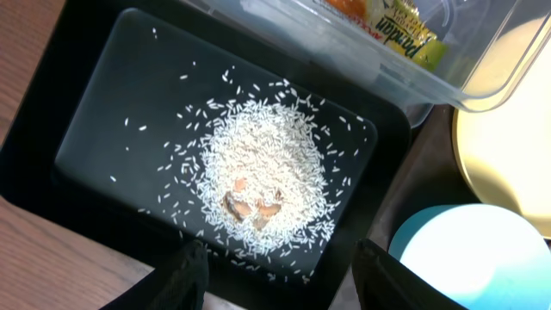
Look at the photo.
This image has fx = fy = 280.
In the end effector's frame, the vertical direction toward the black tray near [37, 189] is down.
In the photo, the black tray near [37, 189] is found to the left of the gripper.
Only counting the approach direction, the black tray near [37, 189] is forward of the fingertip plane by 4.7 in.
